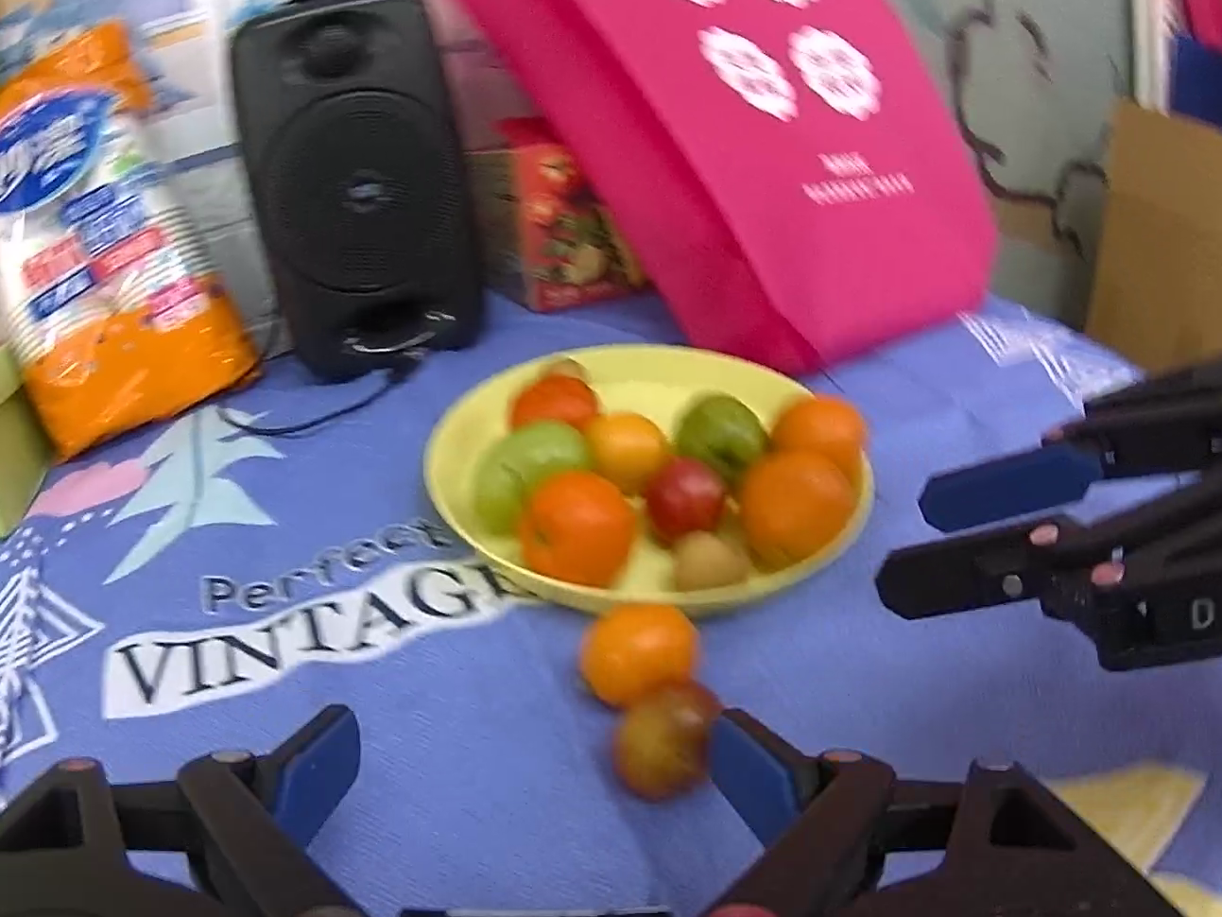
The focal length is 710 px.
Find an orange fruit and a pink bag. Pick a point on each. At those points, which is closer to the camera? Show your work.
Orange fruit: at (640, 648), depth ≈ 19.2 cm
Pink bag: at (734, 84), depth ≈ 33.6 cm
Comparison: 19.2 < 33.6
Answer: orange fruit
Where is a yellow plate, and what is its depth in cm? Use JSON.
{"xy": [656, 383], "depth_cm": 35.1}
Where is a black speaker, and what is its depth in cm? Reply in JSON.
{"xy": [341, 96], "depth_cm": 31.4}
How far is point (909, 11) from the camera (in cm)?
50.6
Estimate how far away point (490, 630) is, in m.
0.23
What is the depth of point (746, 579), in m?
0.23
